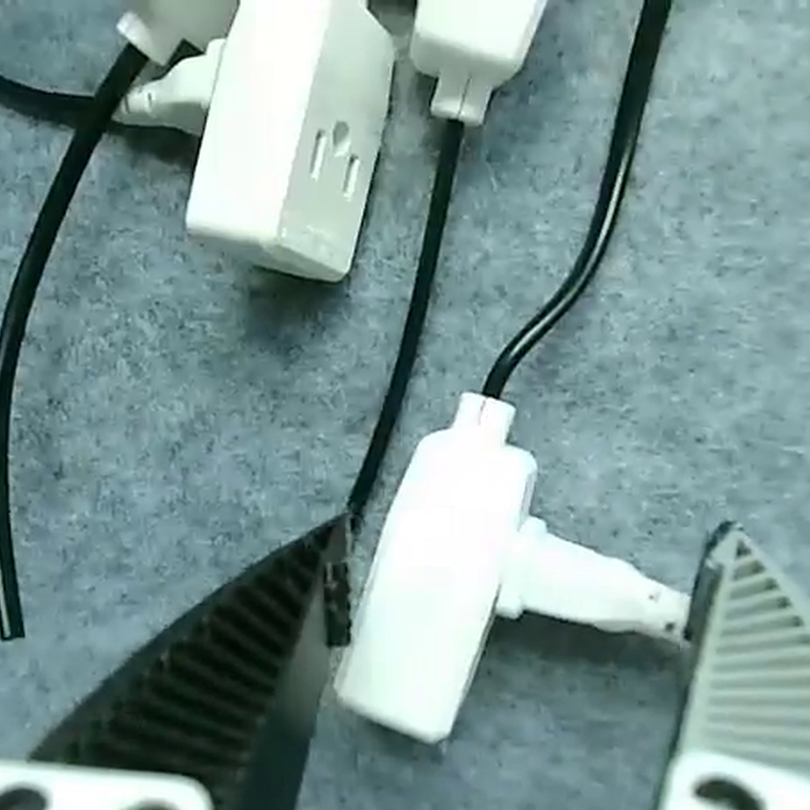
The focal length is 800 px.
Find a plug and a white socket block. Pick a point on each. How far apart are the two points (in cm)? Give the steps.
Plug: at (591, 590), depth ≈ 12.9 cm
White socket block: at (431, 590), depth ≈ 12.9 cm
Gap across the image ≈ 2.6 cm
Depth gap = 12.9 - 12.9 = 0.0 cm
Total distance = √(gap across the image² + depth gap²) = √(2.6² + 0.0²) = 2.6 cm
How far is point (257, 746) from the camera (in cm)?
8.6
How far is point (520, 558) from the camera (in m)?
0.128
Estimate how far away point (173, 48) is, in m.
0.155
